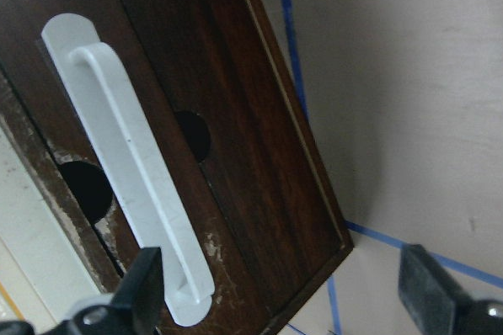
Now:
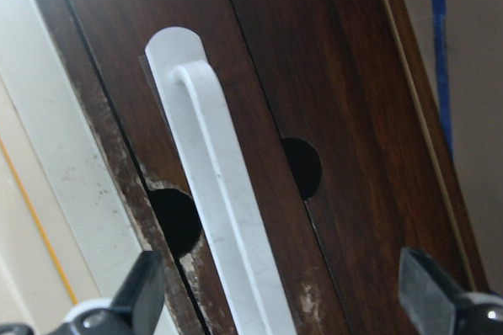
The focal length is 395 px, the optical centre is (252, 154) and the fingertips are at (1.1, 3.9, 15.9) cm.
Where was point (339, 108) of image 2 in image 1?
[218, 84]
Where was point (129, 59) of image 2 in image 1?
[25, 43]
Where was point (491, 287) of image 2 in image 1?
[345, 219]
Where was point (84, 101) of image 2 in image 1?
out of view
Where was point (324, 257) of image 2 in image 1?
[220, 208]
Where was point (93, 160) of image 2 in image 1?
out of view
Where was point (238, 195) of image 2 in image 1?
[148, 156]
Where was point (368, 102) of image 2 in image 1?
[241, 79]
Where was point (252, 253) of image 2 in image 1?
[165, 204]
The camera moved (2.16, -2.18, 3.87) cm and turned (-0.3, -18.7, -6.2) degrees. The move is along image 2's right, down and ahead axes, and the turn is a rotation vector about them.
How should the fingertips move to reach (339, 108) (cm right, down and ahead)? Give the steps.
Same point in image 1: (218, 84)
Lens distortion: small
Without the rotation = (218, 84) rotated by (0.3, 18.7, 6.2) degrees = (357, 84)
Shift in y = 84 - 108 = -24 px
Pixels from centre = 84 - 154 = -70 px
Depth = (focal length * move down - pixels from centre * move ahead) / shift = (395 * (-2.18) - (-70) * 3.87) / (-24) = (-861.1 - (-270.9)) / (-24) = -590.2 / (-24) = 24.6 cm
Right of the camera = (x - centre x) * depth / focal length = (339 - 252) * 24.6 / 395 = 5.4 cm
Down from the camera = (y - centre y) * depth / focal length = (108 - 154) * 24.6 / 395 = -2.9 cm
From the fingertips = (right, down, depth) - fingertips = (5.4, -2.9, 24.6) - (1.1, 3.9, 15.9) = (4.3, -6.8, 8.7) cm
If I closed now, would that point be between the fingertips? no
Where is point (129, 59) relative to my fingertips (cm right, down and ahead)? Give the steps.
Same point in image 1: (25, 43)
Lens distortion: small
Without the rotation = (25, 43) rotated by (0.3, 18.7, 6.2) degrees = (185, 39)
Shift in x = 185 - 129 = 56 px
Pixels from centre = 185 - 252 = -67 px
Depth = (focal length * move right - pixels from centre * move ahead) / shift = (395 * 2.16 - (-67) * 3.87) / 56 = (853.2 - (-259.29)) / 56 = 1112.49 / 56 = 19.9 cm
Right of the camera = (x - centre x) * depth / focal length = (129 - 252) * 19.9 / 395 = -6.2 cm
Down from the camera = (y - centre y) * depth / focal length = (59 - 154) * 19.9 / 395 = -4.8 cm
From the fingertips = (right, down, depth) - fingertips = (-6.2, -4.8, 19.9) - (1.1, 3.9, 15.9) = (-7.3, -8.7, 4.0) cm
If I closed now, would that point be between the fingertips? no
